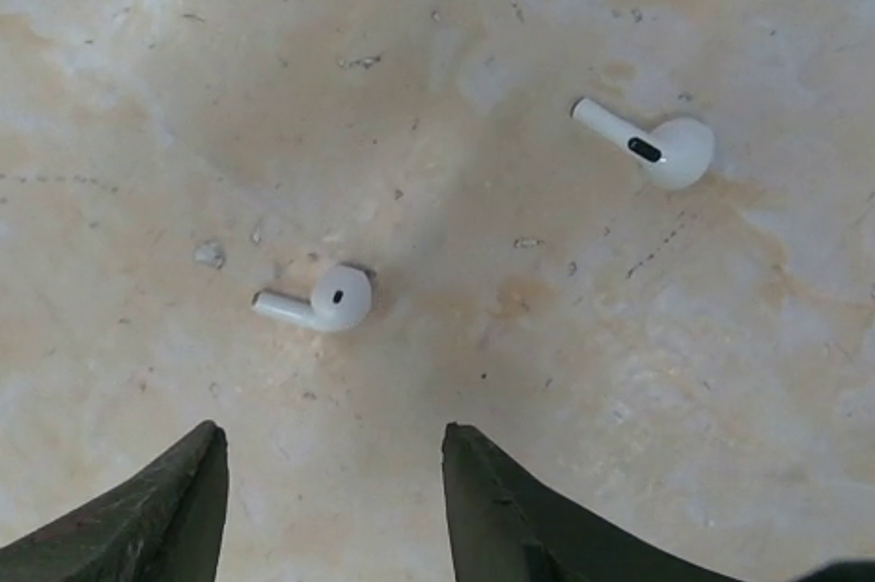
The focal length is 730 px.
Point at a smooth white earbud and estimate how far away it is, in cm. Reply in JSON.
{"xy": [340, 303], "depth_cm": 18.8}
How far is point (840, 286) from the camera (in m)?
0.173
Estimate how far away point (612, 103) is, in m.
0.174
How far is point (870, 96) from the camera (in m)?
0.163
